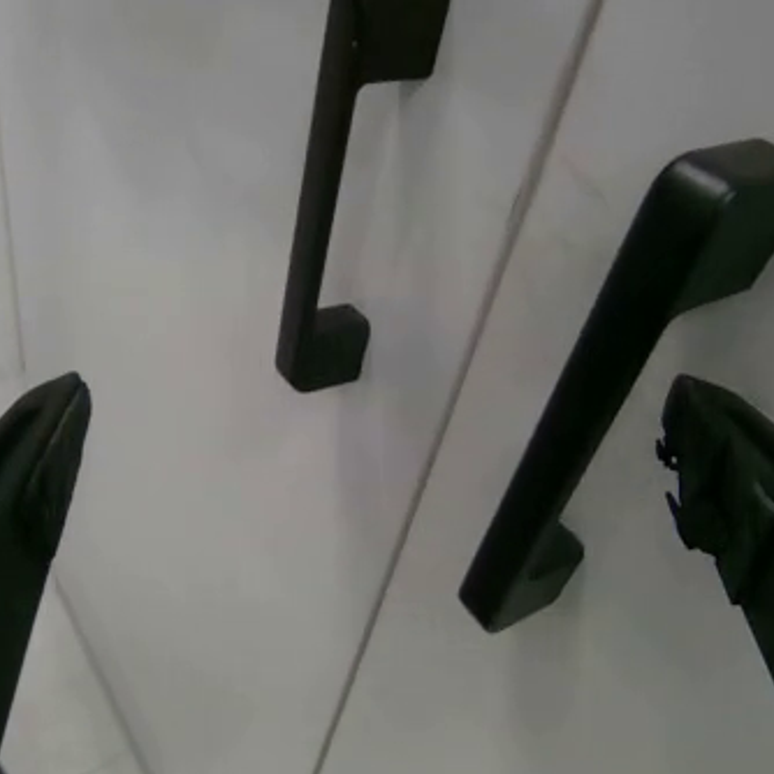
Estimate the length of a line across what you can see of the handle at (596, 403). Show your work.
Real size: about 8.9 cm
Opposite edges: (468, 609), (762, 139)
Size in pixels = sqrt((762 - 468)^2 + (609 - 139)^2) = 554 px
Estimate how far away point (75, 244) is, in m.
0.374
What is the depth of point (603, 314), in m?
0.099
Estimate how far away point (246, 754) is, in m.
0.348
